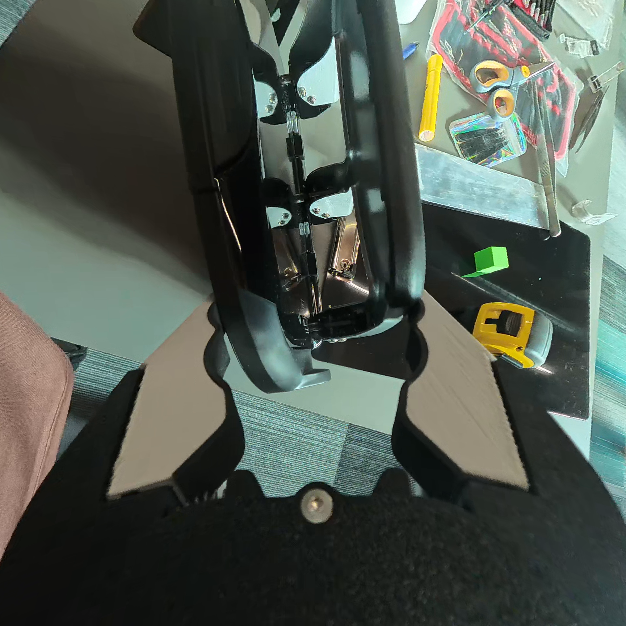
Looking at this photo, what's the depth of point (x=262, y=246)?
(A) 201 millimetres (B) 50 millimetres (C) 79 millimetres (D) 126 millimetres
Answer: (D) 126 millimetres
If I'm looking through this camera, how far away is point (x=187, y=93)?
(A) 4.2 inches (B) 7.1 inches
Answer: (A) 4.2 inches
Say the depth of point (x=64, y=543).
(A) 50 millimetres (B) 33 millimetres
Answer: (A) 50 millimetres
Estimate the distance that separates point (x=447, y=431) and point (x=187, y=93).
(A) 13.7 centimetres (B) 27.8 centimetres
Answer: (A) 13.7 centimetres
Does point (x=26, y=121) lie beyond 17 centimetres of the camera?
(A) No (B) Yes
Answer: (B) Yes
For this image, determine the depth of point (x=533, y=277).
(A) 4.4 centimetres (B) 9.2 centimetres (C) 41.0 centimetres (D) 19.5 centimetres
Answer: (C) 41.0 centimetres
